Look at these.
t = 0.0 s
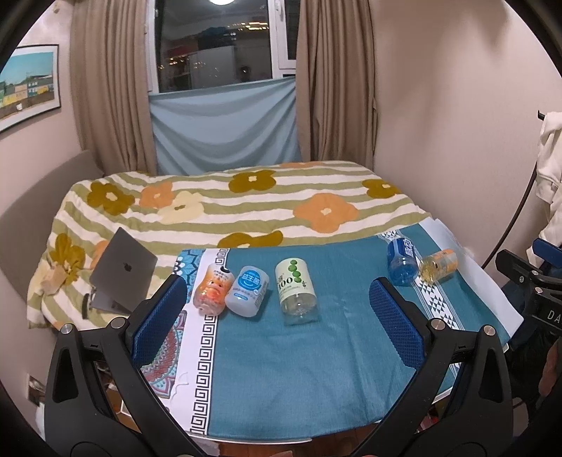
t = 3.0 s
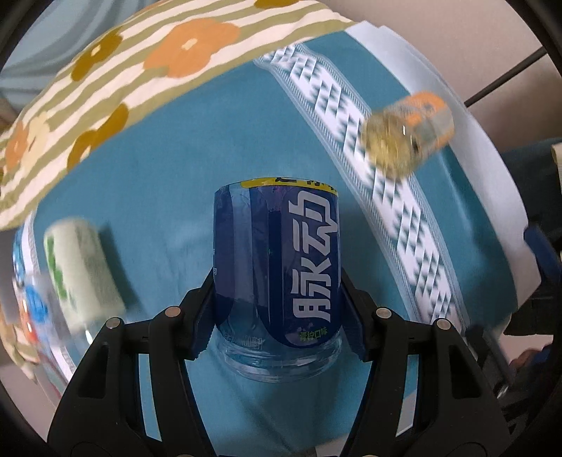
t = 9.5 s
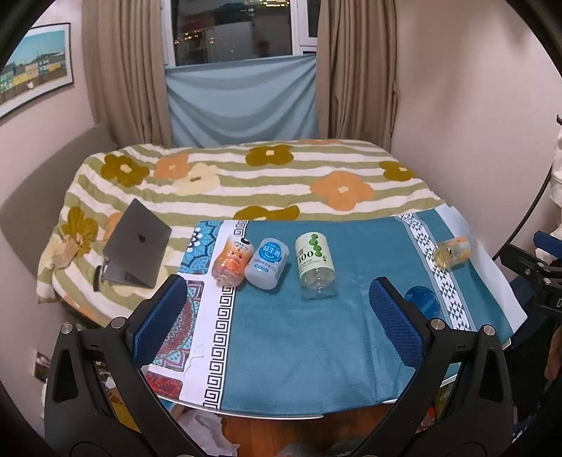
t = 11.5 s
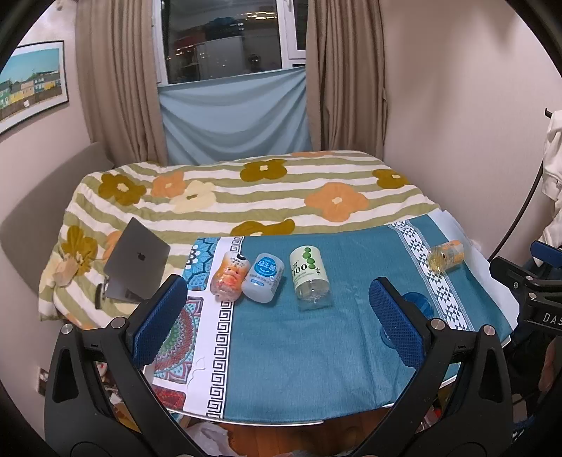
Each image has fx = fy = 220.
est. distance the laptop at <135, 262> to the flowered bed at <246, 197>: 58.1 cm.
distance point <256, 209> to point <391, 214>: 57.6 cm.
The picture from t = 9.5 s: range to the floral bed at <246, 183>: 98.6 cm.
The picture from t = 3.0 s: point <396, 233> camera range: 16.6 cm.
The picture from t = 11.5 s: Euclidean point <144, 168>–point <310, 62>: 132.2 cm.
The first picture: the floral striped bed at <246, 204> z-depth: 101.7 cm.
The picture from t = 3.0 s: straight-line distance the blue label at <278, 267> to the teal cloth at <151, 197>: 14.3 cm.
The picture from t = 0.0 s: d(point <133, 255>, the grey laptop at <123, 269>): 8.5 cm.
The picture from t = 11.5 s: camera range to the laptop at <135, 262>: 60.6 cm.
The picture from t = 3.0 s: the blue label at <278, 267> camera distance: 7.8 cm.
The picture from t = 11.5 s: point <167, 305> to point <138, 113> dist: 158.3 cm.
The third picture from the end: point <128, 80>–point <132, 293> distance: 58.0 cm.
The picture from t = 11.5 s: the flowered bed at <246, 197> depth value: 101.6 cm.
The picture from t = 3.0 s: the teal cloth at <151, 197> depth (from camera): 16.3 cm.
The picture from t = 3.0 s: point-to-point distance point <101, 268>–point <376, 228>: 23.2 cm.
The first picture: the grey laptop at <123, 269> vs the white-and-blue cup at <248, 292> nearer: The white-and-blue cup.
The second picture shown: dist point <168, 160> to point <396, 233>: 20.8 cm.
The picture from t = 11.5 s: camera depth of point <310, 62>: 114.5 cm.
